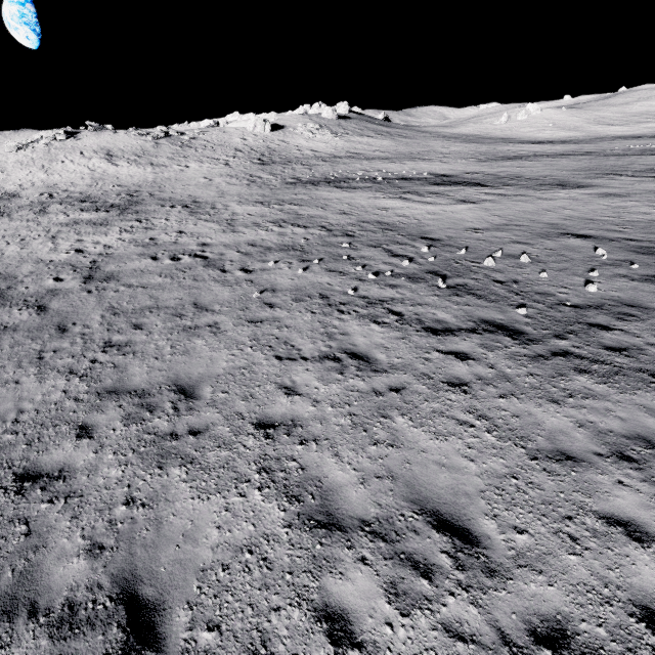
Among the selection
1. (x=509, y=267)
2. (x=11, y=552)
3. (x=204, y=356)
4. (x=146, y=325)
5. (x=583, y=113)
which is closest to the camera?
(x=11, y=552)

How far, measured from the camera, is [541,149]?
44.1 metres

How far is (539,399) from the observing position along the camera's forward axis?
21.4ft

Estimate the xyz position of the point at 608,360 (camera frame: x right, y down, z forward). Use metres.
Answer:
(6.36, 0.75, 7.41)

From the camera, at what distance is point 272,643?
3682 mm

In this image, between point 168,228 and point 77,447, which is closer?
point 77,447

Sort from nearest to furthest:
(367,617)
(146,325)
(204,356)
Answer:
1. (367,617)
2. (204,356)
3. (146,325)

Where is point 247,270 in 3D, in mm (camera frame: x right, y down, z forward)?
(-3254, -2301, 13266)

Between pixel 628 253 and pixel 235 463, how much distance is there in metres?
16.0

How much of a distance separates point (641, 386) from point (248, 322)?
9.38 meters

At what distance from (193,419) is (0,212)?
3076cm

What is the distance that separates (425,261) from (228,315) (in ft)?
26.0

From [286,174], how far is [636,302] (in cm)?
3310

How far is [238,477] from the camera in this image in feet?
17.9

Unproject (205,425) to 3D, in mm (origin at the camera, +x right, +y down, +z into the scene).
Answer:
(-2419, 1933, 6477)

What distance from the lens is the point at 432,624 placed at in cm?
374

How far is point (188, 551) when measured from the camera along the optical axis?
454cm

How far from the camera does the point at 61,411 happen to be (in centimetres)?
702

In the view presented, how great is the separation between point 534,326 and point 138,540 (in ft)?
31.8

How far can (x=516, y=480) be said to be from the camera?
5.12 meters

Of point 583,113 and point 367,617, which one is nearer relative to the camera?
point 367,617

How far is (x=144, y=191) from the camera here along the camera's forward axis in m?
29.3
